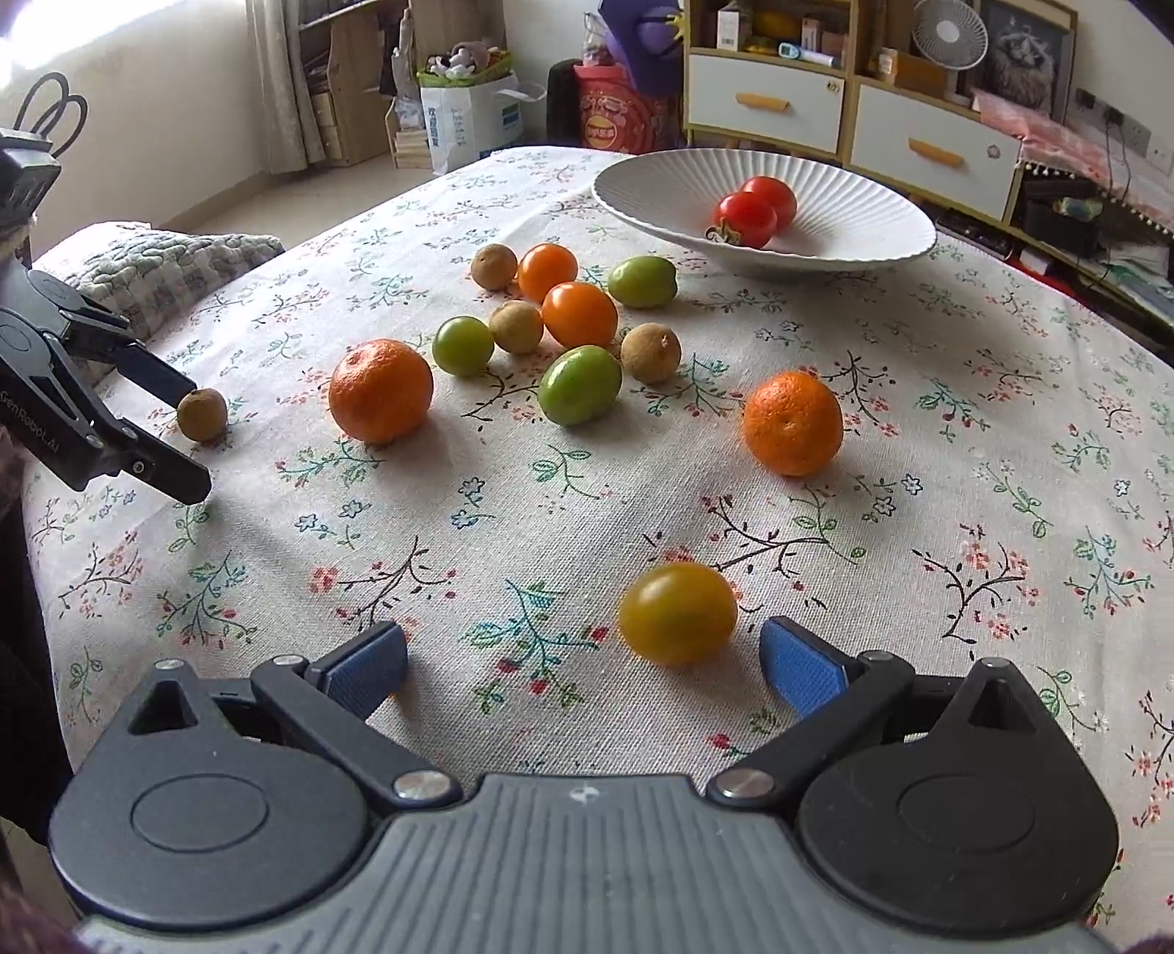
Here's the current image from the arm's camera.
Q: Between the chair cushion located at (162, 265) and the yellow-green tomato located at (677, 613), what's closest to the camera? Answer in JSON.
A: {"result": "yellow-green tomato"}
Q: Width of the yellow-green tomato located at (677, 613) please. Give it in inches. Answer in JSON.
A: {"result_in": 1.1}
